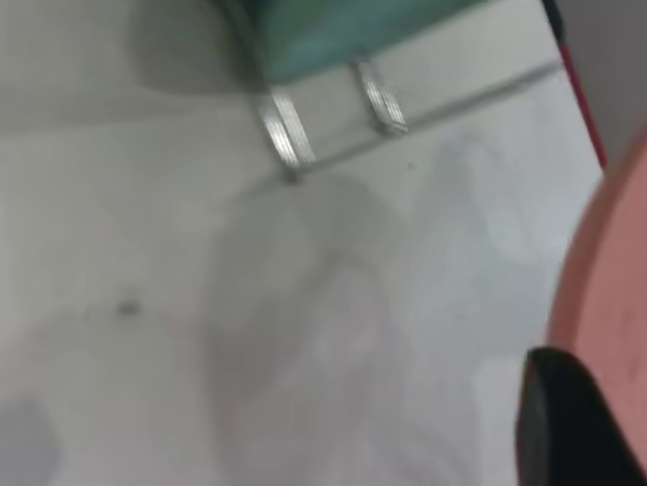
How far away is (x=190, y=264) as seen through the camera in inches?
10.64

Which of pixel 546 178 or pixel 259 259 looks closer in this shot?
pixel 259 259

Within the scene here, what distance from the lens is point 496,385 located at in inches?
17.37

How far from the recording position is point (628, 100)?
1298 millimetres

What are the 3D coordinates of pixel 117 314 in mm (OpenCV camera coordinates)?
(-65, 23, 243)

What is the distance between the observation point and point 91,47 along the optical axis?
254 mm

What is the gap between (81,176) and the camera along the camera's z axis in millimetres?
241

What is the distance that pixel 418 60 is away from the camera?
1.426 ft

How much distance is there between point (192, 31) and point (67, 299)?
0.119 metres

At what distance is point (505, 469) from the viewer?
1.412 feet

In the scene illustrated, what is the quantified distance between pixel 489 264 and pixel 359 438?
17.2 cm

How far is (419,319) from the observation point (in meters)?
0.386

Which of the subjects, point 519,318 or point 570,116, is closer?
point 519,318

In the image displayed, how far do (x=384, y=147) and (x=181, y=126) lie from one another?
0.453ft

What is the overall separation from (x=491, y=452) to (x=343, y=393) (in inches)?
5.39

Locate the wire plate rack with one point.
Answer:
(283, 135)

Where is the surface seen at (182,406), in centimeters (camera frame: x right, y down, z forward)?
(-4.7, 5.5, 25.7)

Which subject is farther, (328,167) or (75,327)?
(328,167)
